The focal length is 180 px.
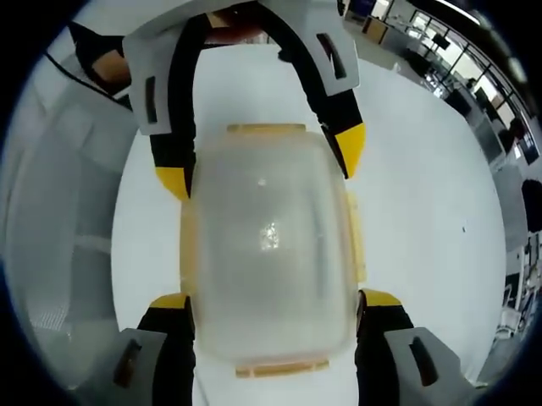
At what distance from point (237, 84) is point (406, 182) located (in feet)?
1.010

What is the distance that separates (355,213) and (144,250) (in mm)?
242

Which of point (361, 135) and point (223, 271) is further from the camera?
point (223, 271)

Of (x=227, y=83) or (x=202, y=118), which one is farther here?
(x=227, y=83)

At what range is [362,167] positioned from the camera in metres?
0.208

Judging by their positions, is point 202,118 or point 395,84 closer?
point 202,118

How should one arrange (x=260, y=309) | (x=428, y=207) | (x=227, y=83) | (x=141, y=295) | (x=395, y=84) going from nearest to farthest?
(x=260, y=309)
(x=141, y=295)
(x=428, y=207)
(x=227, y=83)
(x=395, y=84)

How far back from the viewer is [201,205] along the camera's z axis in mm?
137

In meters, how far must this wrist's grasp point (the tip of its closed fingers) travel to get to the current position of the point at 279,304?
0.019

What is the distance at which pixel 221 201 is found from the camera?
0.139 metres

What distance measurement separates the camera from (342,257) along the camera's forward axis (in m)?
0.134

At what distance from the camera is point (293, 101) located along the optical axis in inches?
9.26

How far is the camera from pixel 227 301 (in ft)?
0.388

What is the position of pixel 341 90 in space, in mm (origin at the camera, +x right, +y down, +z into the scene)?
(34, -60, 72)

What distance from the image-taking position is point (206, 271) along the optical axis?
0.125 m

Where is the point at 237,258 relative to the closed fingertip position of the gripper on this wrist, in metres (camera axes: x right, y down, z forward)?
(-0.038, -0.018, 0.001)

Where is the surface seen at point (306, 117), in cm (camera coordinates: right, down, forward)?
(4.5, -12.6, 22.5)

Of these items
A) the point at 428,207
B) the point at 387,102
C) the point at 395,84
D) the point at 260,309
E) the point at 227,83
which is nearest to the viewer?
the point at 260,309

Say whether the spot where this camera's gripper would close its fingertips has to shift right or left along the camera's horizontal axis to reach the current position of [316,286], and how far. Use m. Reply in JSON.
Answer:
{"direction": "right", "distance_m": 0.021}

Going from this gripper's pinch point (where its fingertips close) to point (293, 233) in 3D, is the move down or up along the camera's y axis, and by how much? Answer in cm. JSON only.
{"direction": "up", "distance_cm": 3.6}

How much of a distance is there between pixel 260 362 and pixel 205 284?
0.263ft

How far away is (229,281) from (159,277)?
9.5cm

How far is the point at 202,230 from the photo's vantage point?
13.3cm

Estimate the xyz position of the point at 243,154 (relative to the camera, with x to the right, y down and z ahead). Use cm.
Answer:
(-2.7, -4.8, 15.2)

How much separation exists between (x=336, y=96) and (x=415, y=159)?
0.855 ft

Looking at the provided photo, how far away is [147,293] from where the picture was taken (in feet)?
0.474

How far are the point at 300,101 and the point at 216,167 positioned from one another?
0.181m
